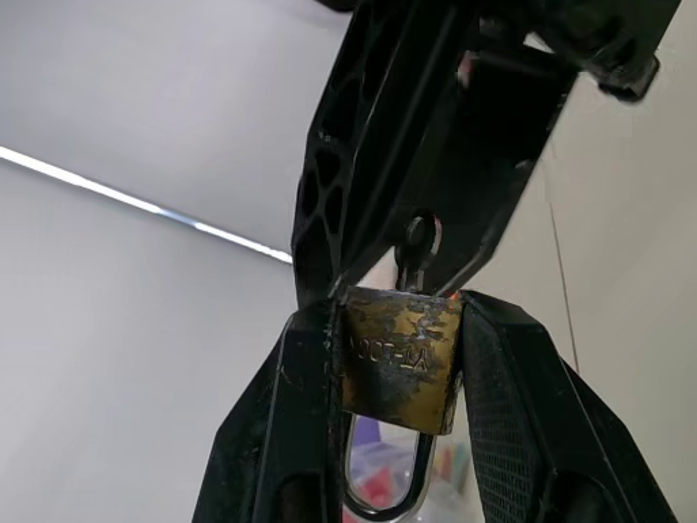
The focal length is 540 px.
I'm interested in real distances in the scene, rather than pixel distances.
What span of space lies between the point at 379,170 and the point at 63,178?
0.991 meters

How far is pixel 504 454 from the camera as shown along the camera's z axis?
7.0cm

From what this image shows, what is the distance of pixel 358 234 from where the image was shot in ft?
0.359

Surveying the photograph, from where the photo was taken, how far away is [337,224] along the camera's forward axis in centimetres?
11.2

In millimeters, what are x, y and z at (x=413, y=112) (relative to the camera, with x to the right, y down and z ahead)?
(13, -29, 103)

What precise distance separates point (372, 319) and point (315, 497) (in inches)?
1.72

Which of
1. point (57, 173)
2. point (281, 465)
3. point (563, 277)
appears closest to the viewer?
point (281, 465)

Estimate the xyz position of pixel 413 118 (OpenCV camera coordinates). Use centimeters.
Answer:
(1.3, -2.7, 10.4)

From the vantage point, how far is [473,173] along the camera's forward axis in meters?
0.124

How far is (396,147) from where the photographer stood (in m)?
0.104

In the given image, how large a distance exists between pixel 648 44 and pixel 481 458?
0.274 ft

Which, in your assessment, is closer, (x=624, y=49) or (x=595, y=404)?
(x=595, y=404)

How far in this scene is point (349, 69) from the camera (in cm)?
11.4

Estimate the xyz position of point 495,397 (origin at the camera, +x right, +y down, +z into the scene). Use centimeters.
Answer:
(2.0, 1.9, 7.4)

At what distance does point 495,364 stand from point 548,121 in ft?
0.236

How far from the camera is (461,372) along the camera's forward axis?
0.320ft

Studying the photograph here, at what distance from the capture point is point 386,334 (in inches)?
3.89

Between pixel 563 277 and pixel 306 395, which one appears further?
pixel 563 277

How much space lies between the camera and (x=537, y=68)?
11.7 cm

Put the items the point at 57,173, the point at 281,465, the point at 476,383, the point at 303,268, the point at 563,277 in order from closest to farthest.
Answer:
the point at 281,465 → the point at 476,383 → the point at 303,268 → the point at 563,277 → the point at 57,173

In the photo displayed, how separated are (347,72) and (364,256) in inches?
1.55

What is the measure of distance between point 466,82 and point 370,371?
6.5 cm

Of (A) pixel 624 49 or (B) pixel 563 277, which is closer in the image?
(A) pixel 624 49
